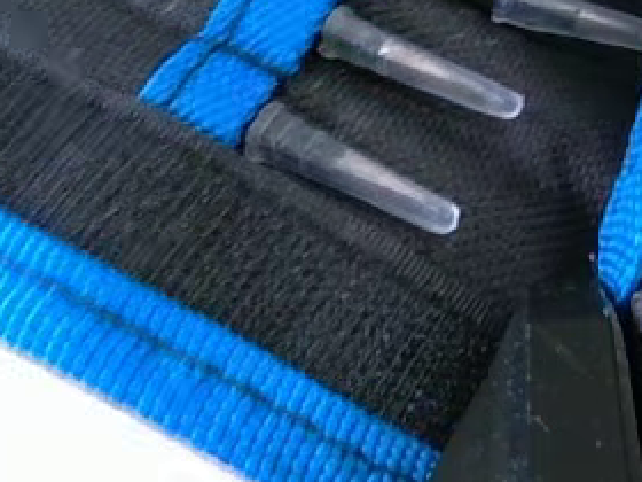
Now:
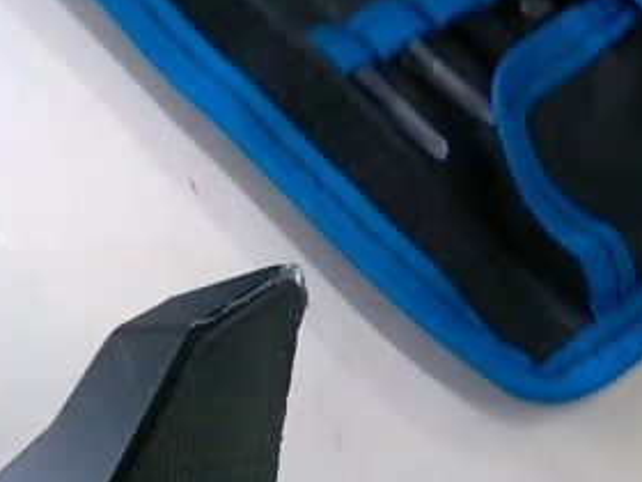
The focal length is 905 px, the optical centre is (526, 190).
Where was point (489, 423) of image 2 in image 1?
out of view
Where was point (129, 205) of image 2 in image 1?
out of view
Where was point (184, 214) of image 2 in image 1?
[49, 471]
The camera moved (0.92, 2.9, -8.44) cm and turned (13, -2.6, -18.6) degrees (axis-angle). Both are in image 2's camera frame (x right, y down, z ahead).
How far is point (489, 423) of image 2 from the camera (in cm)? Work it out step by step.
In image 1: out of view, so can't triangulate
Depth by eye ≈ 16.8 cm
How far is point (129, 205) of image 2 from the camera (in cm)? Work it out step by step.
In image 1: out of view, so can't triangulate
Depth by eye ≈ 17.3 cm
